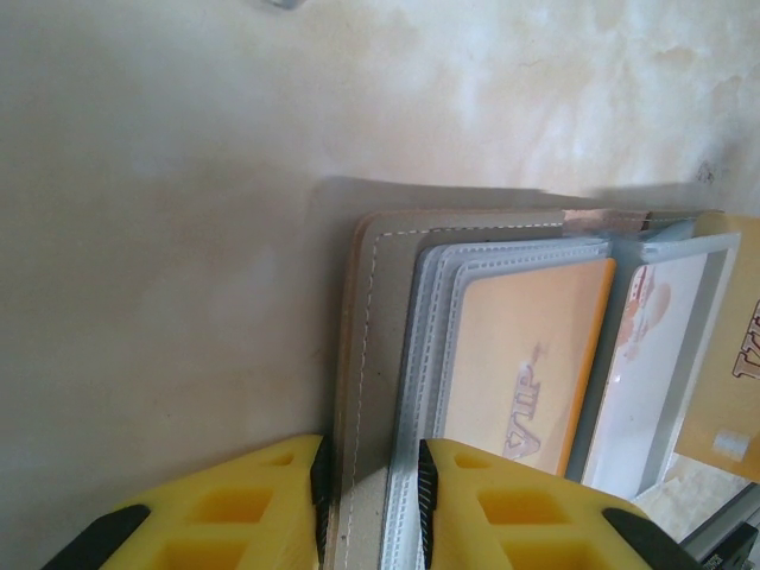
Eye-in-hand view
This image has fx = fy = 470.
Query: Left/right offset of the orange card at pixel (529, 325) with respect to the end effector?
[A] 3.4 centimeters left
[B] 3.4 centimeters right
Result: [B] 3.4 centimeters right
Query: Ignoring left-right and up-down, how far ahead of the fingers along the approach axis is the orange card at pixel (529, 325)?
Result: 2.1 centimeters
